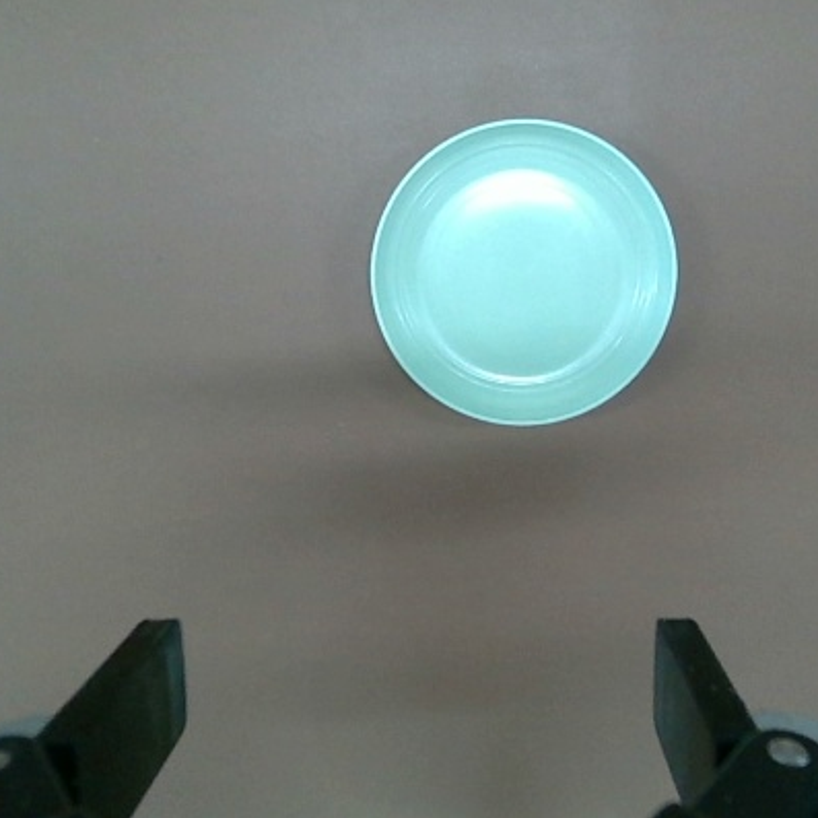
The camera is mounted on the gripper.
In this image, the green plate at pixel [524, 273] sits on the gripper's right.
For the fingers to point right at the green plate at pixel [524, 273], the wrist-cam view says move up.
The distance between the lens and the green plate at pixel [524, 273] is 53.1 cm.
